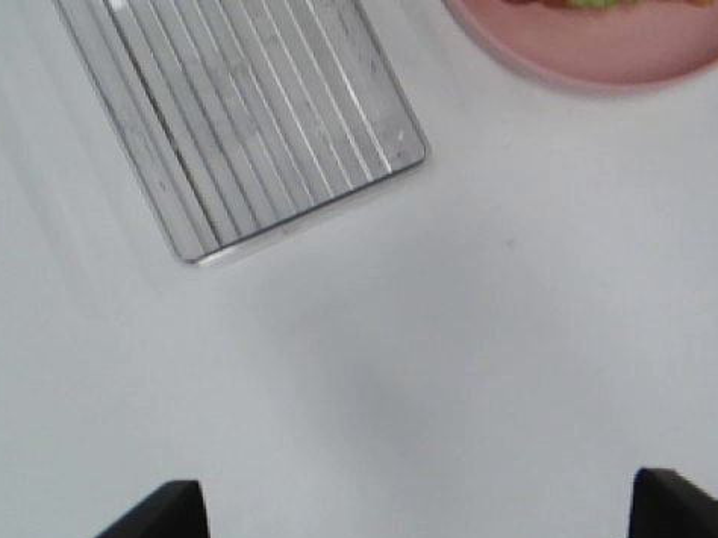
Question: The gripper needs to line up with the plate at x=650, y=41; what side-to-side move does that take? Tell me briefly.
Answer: The lateral offset of the plate at x=650, y=41 from the gripper fingertips is 13.6 centimeters right.

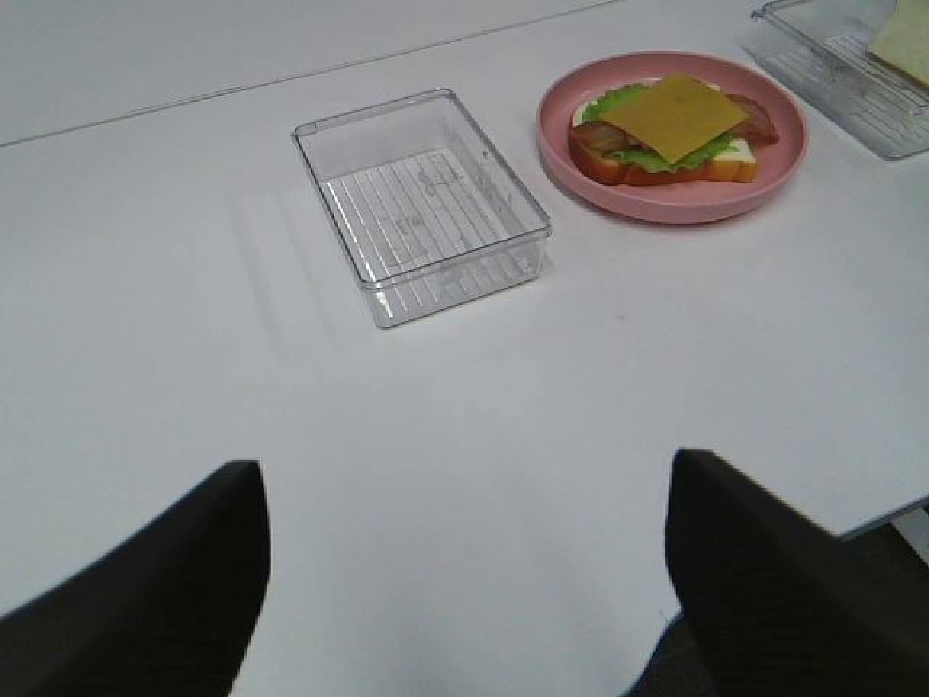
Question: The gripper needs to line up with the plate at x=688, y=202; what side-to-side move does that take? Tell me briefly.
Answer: The lateral offset of the plate at x=688, y=202 from the gripper fingertips is 16.9 centimeters right.

